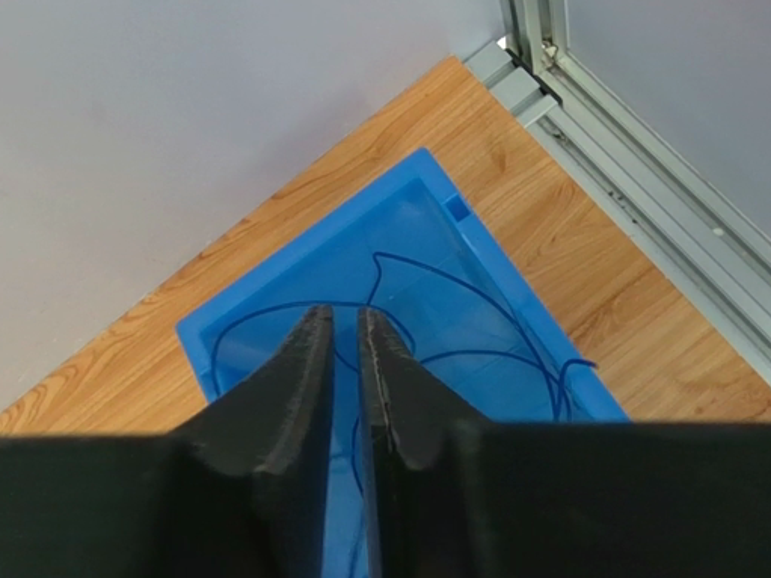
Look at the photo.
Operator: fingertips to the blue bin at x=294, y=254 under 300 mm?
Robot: yes
